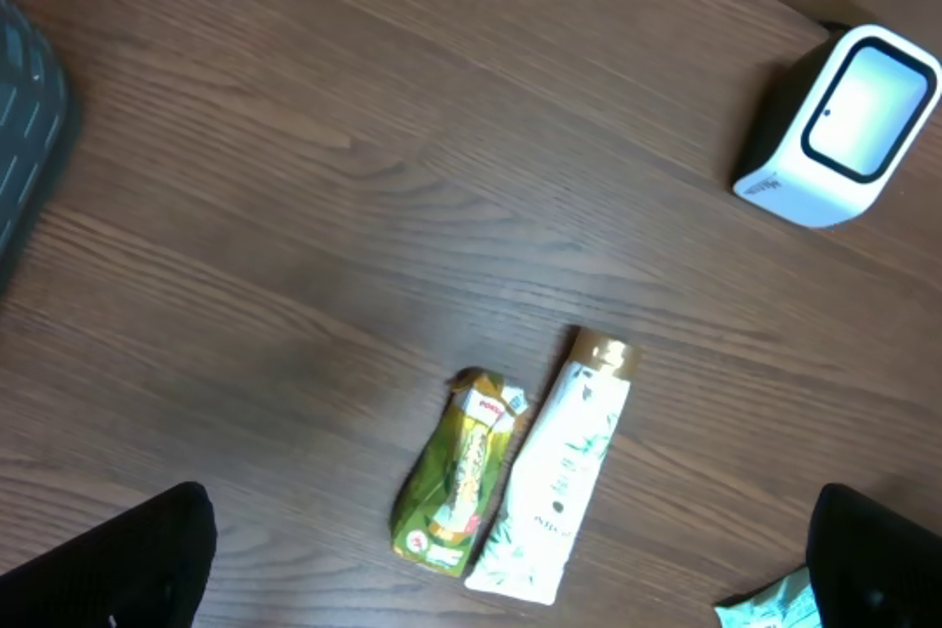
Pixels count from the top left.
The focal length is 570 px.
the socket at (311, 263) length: Not in this picture
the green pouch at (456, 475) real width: 0.058 meters
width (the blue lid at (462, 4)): Not in view
